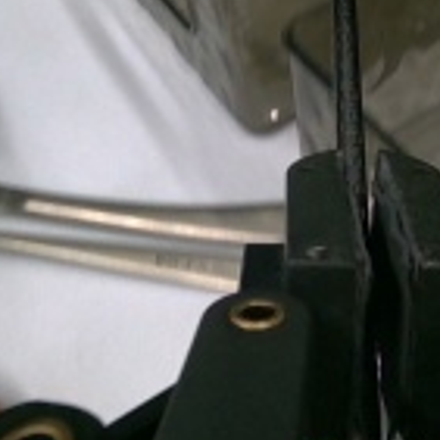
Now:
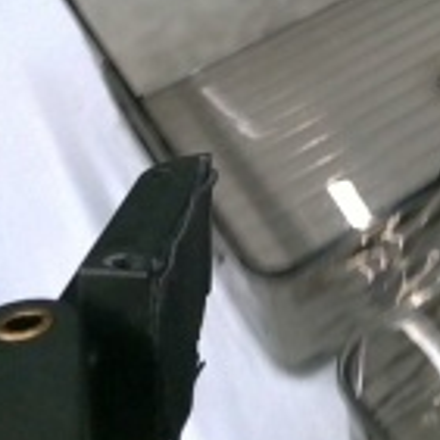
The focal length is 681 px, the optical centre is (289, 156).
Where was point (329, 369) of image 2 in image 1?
[286, 130]
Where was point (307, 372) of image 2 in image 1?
[269, 133]
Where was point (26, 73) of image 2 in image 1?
out of view
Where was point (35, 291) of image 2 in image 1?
[38, 89]
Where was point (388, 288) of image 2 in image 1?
hidden
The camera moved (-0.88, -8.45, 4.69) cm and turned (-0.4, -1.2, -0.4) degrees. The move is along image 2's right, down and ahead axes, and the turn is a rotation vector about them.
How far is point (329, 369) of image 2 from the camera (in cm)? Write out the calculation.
Same point in image 1: (286, 130)
Lens distortion: small
Without the rotation = (286, 130) rotated by (0.4, 1.2, 0.4) degrees = (300, 125)
Shift in y = 125 - 369 = -244 px
Pixels from centre = 125 - 156 = -31 px
Depth = (focal length * move down - pixels from centre * move ahead) / shift = (681 * (-8.45) - (-31) * 4.69) / (-244) = (-5754.45 - (-145.39)) / (-244) = -5609.06 / (-244) = 23.0 cm
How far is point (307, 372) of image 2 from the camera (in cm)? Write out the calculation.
Same point in image 1: (269, 133)
Lens distortion: small
Without the rotation = (269, 133) rotated by (0.4, 1.2, 0.4) degrees = (283, 128)
Shift in y = 128 - 372 = -244 px
Pixels from centre = 128 - 156 = -28 px
Depth = (focal length * move down - pixels from centre * move ahead) / shift = (681 * (-8.45) - (-28) * 4.69) / (-244) = (-5754.45 - (-131.32)) / (-244) = -5623.13 / (-244) = 23.0 cm
